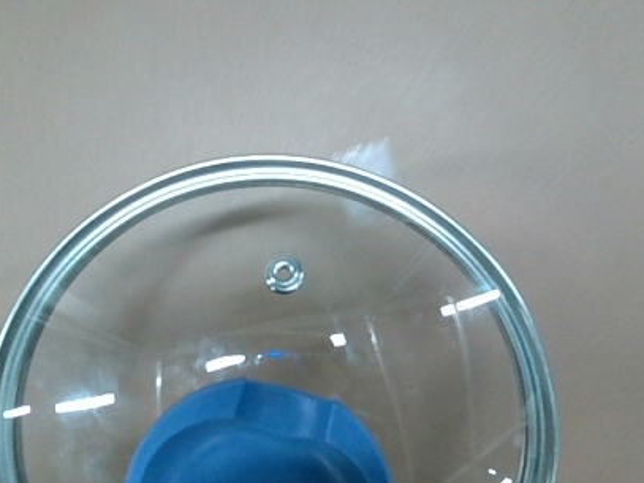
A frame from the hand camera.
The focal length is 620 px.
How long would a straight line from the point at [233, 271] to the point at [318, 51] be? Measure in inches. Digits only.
3.9
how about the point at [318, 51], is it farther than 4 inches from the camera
yep
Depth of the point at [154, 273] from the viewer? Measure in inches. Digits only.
10.1
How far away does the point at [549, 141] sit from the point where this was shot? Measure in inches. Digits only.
10.5
